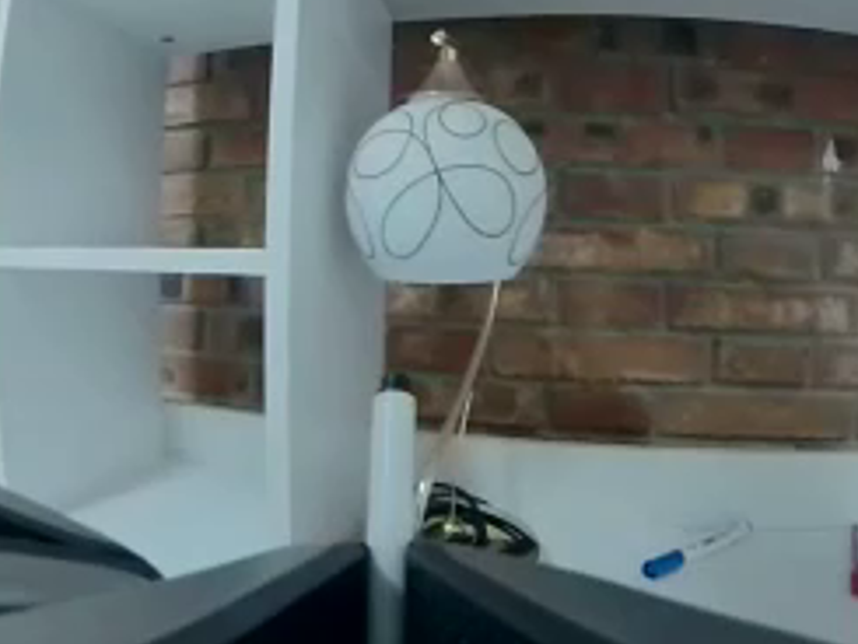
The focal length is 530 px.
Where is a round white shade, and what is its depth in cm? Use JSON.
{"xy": [446, 180], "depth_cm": 28.9}
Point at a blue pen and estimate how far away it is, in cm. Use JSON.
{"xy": [726, 533], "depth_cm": 42.6}
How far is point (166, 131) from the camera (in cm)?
66.4
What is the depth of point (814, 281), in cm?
49.1
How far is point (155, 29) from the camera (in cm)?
48.3
